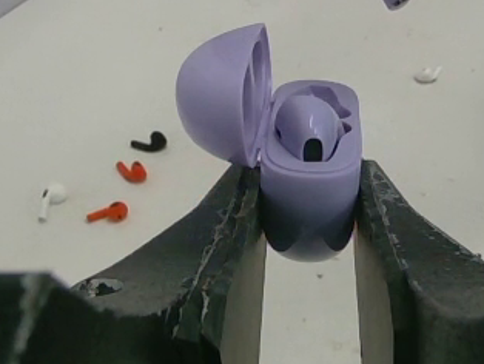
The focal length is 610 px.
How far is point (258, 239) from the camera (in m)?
0.119
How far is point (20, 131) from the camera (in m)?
0.542
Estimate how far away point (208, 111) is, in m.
0.118
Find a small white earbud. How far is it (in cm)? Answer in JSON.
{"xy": [54, 195], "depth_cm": 47.6}
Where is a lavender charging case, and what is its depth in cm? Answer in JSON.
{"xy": [298, 133], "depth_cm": 12.1}
